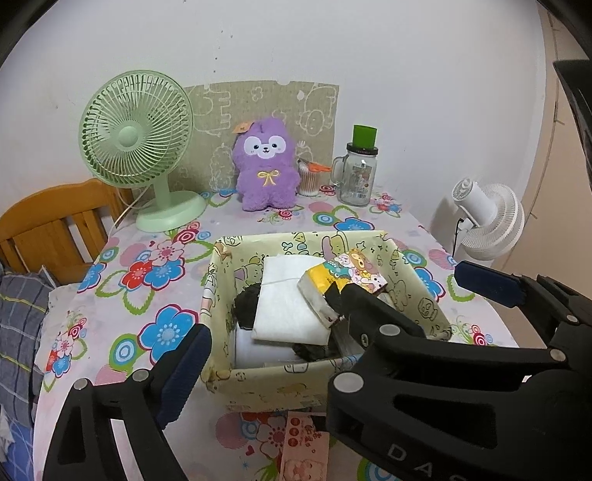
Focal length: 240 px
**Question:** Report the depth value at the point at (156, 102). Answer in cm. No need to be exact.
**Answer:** about 28 cm

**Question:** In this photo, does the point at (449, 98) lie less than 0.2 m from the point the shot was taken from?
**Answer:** no

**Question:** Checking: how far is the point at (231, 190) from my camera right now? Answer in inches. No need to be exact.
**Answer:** about 24 in

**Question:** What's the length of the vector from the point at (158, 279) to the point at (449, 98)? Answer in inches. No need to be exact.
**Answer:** about 36 in

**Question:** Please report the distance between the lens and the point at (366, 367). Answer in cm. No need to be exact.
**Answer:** about 6 cm

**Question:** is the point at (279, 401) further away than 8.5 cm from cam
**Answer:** yes

